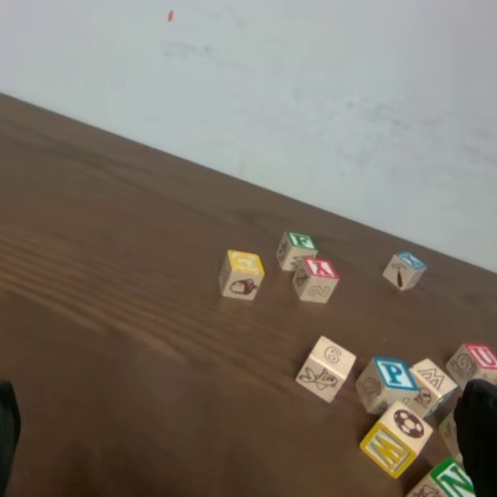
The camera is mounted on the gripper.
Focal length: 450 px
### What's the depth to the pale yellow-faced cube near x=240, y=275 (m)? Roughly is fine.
The camera is 0.39 m from the pale yellow-faced cube near x=240, y=275.

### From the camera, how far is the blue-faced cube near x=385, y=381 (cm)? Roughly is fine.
The depth is 32 cm.

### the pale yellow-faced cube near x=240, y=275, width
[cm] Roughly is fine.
Around 4 cm, I'd say.

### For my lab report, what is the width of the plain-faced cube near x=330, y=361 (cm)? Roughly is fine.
Around 3 cm, I'd say.

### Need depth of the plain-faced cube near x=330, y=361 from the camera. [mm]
Looks like 322 mm.

